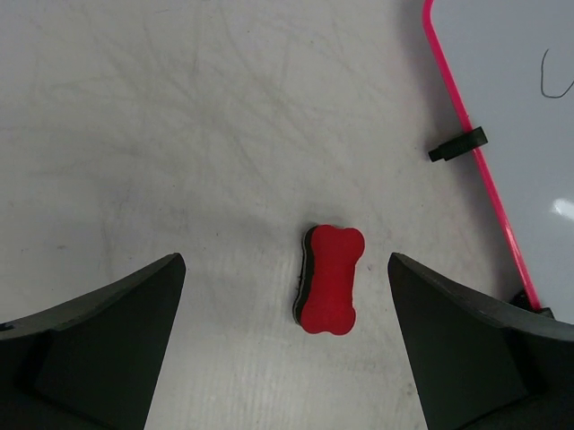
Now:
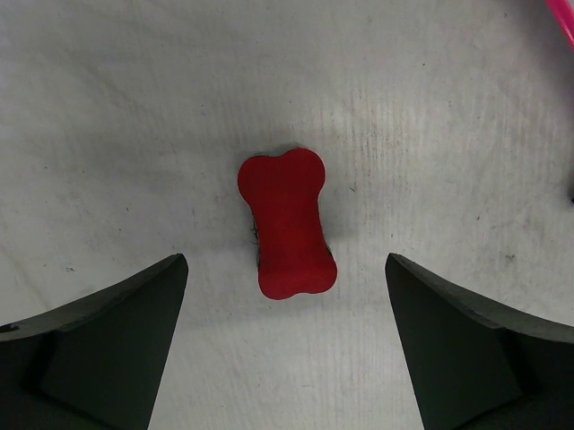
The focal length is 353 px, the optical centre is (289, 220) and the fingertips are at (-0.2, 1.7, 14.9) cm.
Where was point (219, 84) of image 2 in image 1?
[309, 175]
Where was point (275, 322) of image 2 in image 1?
[290, 360]
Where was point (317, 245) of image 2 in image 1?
[347, 297]
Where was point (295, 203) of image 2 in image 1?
[342, 263]
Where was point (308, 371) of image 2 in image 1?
[301, 416]
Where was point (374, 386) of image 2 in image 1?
out of view
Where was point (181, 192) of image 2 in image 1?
[260, 234]
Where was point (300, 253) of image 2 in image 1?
[335, 299]
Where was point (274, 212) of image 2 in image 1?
[328, 264]
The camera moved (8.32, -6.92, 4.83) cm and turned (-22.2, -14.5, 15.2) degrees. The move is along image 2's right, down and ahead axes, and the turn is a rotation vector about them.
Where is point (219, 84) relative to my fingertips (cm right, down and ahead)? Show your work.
Match in image 1: (309, 175)
Lens distortion: small
Corrected for the turn = (309, 175) rotated by (22.2, 14.5, -15.2) degrees = (376, -3)
Parallax in x = 376 - 219 = 157 px
Pixels from centre = 376 - 289 = 87 px
Depth = (focal length * move right - pixels from centre * move ahead) / parallax = (353 * 8.32 - 87 * 4.83) / 157 = (2936.96 - 420.21) / 157 = 2516.75 / 157 = 16.0 cm
Right of the camera = (x - centre x) * depth / focal length = (219 - 289) * 16.0 / 353 = -3.2 cm
Down from the camera = (y - centre y) * depth / focal length = (84 - 220) * 16.0 / 353 = -6.2 cm
Offset = (right, down, depth) - fingertips = (-3.2, -6.2, 16.0) - (-0.2, 1.7, 14.9) = (-3.0, -7.9, 1.1) cm
Between the fingers? no
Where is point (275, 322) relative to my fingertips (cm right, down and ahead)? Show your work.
Match in image 1: (290, 360)
Lens distortion: small
Corrected for the turn = (290, 360) rotated by (22.2, 14.5, -15.2) degrees = (396, 203)
Parallax in x = 396 - 275 = 121 px
Pixels from centre = 396 - 289 = 107 px
Depth = (focal length * move right - pixels from centre * move ahead) / parallax = (353 * 8.32 - 107 * 4.83) / 121 = (2936.96 - 516.81) / 121 = 2420.15 / 121 = 20.0 cm
Right of the camera = (x - centre x) * depth / focal length = (275 - 289) * 20.0 / 353 = -0.8 cm
Down from the camera = (y - centre y) * depth / focal length = (322 - 220) * 20.0 / 353 = 5.8 cm
Offset = (right, down, depth) - fingertips = (-0.8, 5.8, 20.0) - (-0.2, 1.7, 14.9) = (-0.6, 4.1, 5.1) cm
Between the fingers? no
